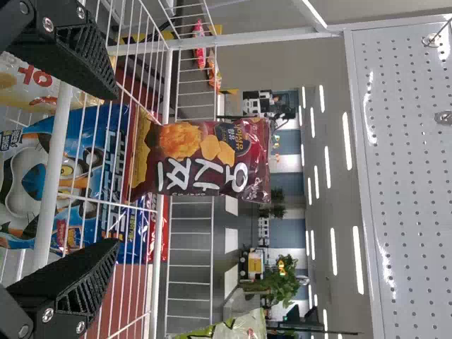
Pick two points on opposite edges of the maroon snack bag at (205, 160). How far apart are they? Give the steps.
True size ≈ 21.8 cm
Edges: (135, 160), (267, 160)
Apparent size = 267 - 135 = 132 px
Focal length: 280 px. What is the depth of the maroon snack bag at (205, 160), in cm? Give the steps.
Depth = focal length × true size / apparent size = 280 × 21.8 / 132 = 46.2 cm
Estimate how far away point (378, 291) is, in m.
0.412
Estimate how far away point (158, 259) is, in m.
0.460
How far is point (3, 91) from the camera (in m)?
0.461
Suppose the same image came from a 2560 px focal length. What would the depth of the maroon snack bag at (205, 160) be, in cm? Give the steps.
Depth = focal length × true size / apparent size = 2560 × 21.8 / 132 = 422.8 cm
